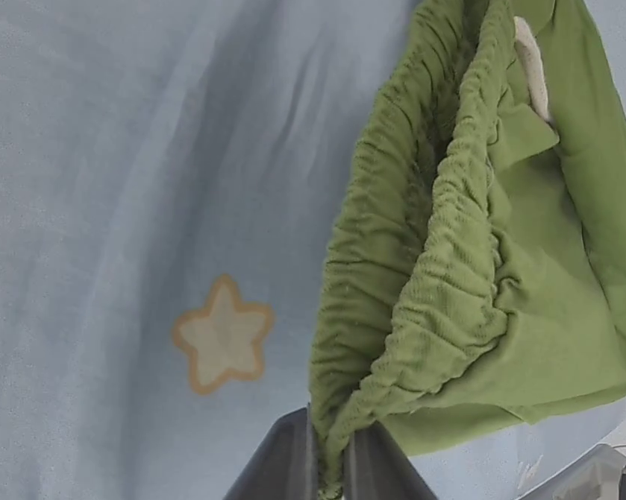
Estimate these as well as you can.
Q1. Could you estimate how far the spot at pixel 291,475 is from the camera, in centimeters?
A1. 6.9 centimeters

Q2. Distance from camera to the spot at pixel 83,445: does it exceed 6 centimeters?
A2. yes

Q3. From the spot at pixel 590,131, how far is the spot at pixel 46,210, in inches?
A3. 8.9 inches

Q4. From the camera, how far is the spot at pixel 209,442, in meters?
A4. 0.124 meters

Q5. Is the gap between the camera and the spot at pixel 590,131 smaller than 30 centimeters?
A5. yes

